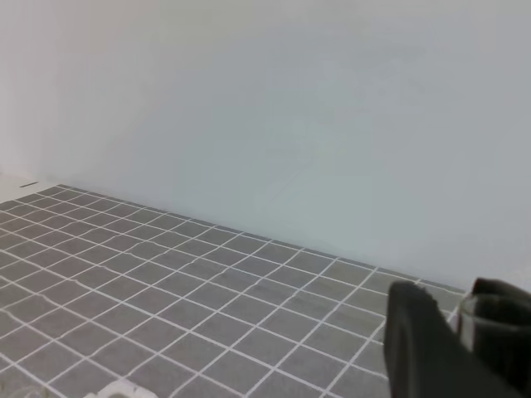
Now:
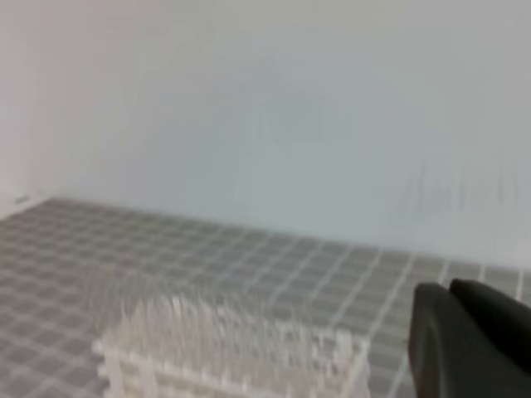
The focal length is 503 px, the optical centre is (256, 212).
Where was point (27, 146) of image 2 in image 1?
[35, 119]
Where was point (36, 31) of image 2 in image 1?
out of view
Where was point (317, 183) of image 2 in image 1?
[412, 186]
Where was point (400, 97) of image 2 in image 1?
out of view
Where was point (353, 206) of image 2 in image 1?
[470, 226]
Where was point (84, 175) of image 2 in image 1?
[96, 158]
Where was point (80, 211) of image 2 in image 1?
[85, 203]
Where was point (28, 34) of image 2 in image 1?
out of view
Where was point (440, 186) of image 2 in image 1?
out of view
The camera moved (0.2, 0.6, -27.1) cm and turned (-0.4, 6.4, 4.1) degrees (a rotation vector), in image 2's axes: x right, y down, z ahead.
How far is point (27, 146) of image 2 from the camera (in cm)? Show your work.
Same point in image 1: (35, 119)
Lens distortion: small
Without the rotation = (35, 119) rotated by (0.4, -6.4, -4.1) degrees = (-43, 129)
Parallax in x = -43 - 27 = -70 px
Pixels from centre = -43 - 256 = -299 px
Depth = (focal length * move right - pixels from centre * move ahead) / parallax = (503 * 0.2 - (-299) * (-27.1)) / (-70) = (100.6 - 8102.9) / (-70) = -8002.3 / (-70) = 114.3 cm
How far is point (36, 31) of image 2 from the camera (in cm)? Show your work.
Same point in image 1: out of view, so can't triangulate
Depth by eye ~ 98.8 cm
